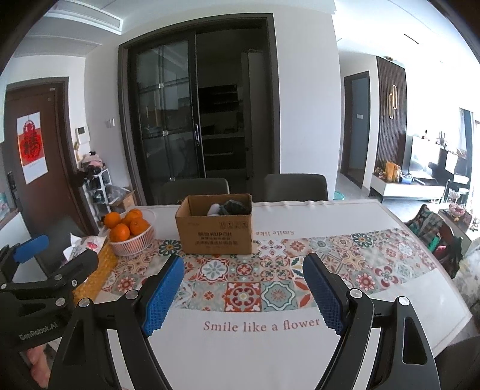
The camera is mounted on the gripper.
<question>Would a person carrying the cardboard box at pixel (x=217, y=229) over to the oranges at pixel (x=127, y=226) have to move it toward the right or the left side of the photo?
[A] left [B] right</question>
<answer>A</answer>
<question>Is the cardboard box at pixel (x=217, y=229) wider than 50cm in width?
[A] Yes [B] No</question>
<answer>B</answer>
